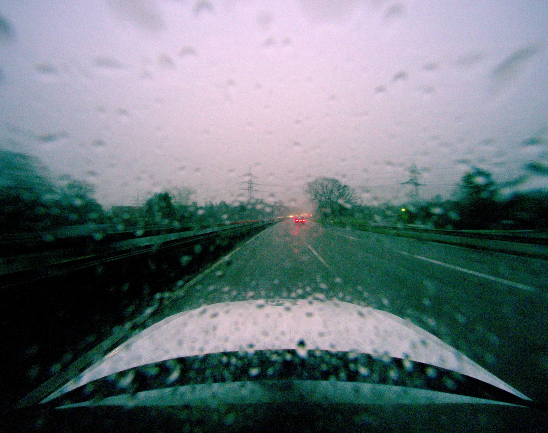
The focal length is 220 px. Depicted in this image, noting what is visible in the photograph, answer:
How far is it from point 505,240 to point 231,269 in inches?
485

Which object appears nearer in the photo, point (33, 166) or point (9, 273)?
point (9, 273)

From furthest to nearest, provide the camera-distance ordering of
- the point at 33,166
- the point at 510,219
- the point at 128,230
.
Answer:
the point at 510,219
the point at 33,166
the point at 128,230

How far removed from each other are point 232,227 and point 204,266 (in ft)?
32.2

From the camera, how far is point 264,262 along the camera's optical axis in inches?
299

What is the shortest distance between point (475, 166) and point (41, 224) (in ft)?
227

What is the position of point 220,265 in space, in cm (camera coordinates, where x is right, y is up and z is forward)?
(-176, -159, 723)

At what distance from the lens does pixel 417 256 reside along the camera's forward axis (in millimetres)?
8520

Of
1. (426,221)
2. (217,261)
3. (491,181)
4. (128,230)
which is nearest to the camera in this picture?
(128,230)

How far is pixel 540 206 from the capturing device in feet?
120

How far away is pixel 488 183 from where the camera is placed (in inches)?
1725

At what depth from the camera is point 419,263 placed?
7.06 meters

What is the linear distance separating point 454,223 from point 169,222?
2211 inches

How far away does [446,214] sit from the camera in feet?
154

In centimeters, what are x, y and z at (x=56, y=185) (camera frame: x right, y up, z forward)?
(-1921, 270, 1953)

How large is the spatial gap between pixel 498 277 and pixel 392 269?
7.74ft

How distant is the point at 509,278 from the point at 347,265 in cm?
390

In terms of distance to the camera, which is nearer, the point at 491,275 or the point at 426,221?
the point at 491,275

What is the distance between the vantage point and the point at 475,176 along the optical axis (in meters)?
44.7

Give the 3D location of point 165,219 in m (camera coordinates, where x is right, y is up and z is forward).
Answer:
(-21.38, -0.60, 43.31)

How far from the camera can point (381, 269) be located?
6319 mm

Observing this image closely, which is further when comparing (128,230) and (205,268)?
(205,268)

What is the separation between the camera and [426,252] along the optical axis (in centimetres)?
936
